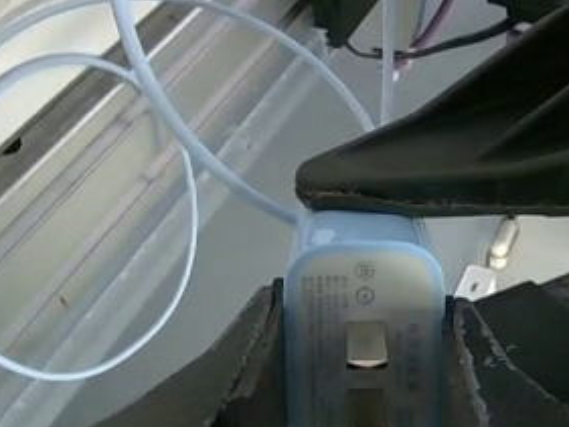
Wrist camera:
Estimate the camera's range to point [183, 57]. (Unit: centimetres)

Seen from the camera, point [183, 57] lies at a depth of 34.1 centimetres.

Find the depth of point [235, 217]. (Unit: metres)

Relative to the camera, point [235, 217] sits at a depth of 0.403 metres.

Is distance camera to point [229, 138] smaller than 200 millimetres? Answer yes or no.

No

